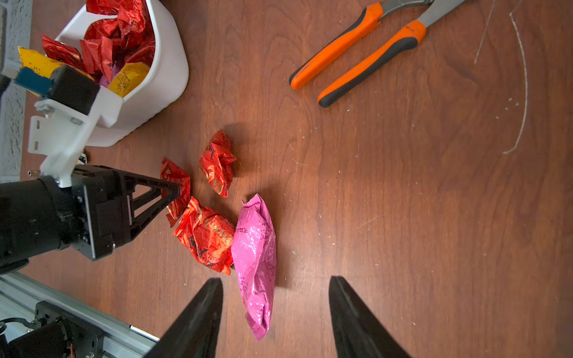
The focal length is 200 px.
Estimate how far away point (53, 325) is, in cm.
35.5
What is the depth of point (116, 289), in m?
0.34
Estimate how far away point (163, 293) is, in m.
0.30
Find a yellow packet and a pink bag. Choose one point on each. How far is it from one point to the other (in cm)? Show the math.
Yellow packet: pixel (132, 75), depth ≈ 25.0 cm
Pink bag: pixel (253, 249), depth ≈ 20.5 cm
Offset in the image plane ≈ 24.3 cm
Depth offset = 25.0 - 20.5 = 4.5 cm
Straight-line distance = sqrt(offset in the image plane^2 + depth offset^2) = sqrt(24.3^2 + 4.5^2) = 24.7 cm
